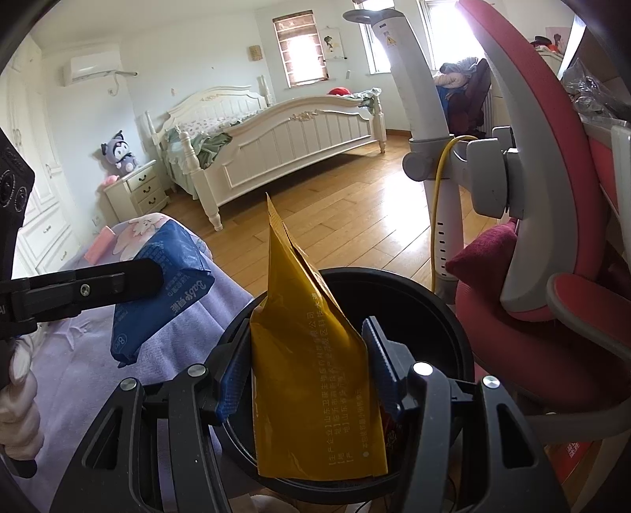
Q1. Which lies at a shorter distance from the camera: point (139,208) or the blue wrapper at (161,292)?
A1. The blue wrapper at (161,292)

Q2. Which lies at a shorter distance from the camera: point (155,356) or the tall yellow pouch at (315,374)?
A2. The tall yellow pouch at (315,374)

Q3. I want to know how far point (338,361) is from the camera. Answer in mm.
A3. ~90 mm

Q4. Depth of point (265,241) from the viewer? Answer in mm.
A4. ~1288 mm

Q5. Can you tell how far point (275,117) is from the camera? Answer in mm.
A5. ~1460 mm

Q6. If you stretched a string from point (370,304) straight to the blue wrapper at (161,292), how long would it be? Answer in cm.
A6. ~26.4 cm

